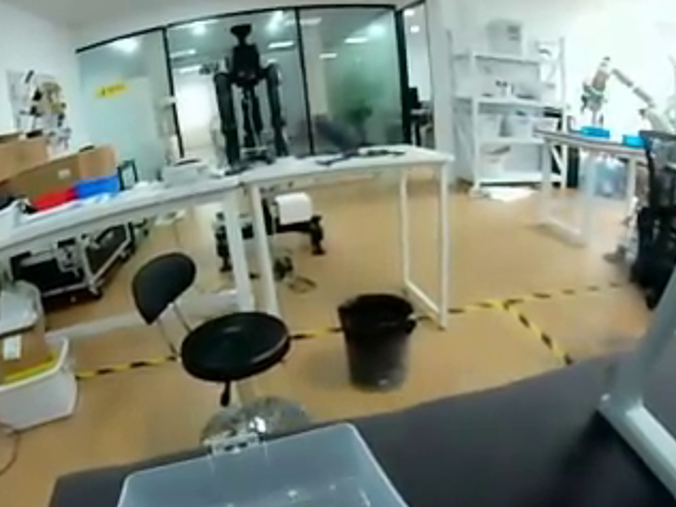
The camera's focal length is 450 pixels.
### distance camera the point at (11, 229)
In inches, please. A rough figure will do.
about 54 inches

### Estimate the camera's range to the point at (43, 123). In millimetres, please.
about 3485 millimetres

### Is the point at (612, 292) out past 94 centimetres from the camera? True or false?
true

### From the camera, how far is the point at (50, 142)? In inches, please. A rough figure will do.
about 142 inches

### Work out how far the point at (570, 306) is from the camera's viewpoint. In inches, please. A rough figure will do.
about 81 inches

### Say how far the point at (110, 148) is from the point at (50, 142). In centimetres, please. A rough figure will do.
about 122 centimetres

